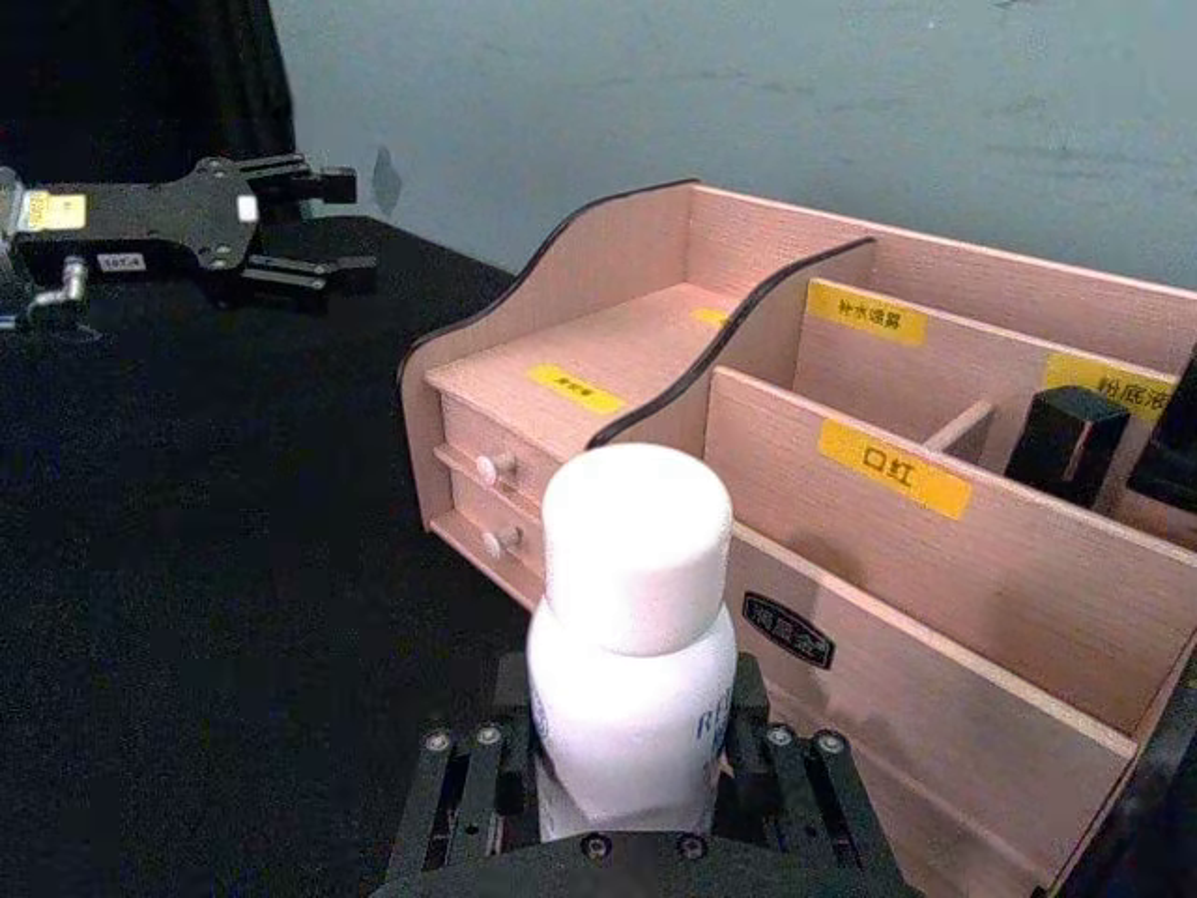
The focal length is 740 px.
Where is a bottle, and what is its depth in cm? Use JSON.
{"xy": [629, 637], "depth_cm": 12.3}
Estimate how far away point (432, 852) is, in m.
0.12
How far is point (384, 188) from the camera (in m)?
0.80
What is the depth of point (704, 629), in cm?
13.0
